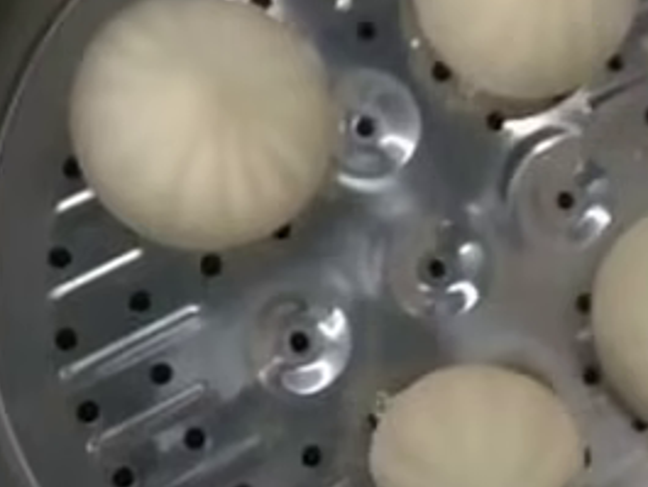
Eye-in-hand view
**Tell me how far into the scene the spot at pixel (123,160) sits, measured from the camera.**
234 millimeters

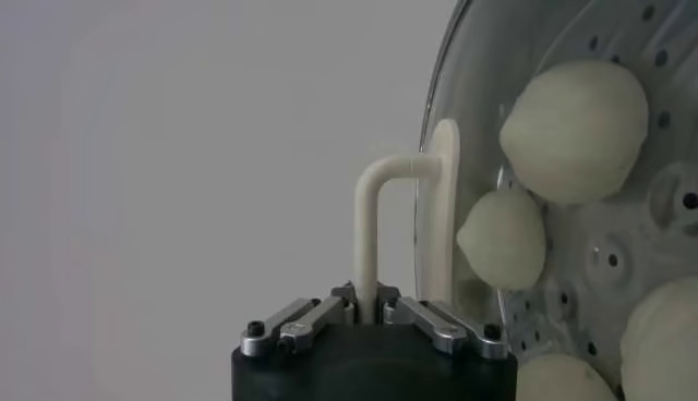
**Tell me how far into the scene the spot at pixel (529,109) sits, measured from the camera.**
194 millimeters

